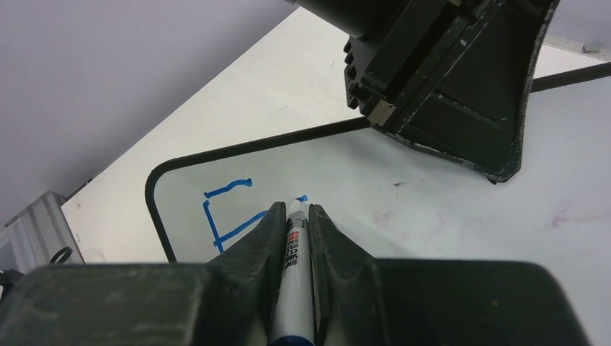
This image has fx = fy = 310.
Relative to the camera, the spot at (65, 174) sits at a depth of 578 millimetres.
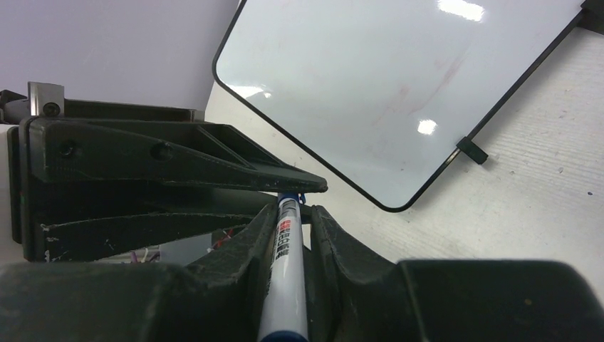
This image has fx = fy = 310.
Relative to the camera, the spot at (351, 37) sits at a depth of 330 millimetres.
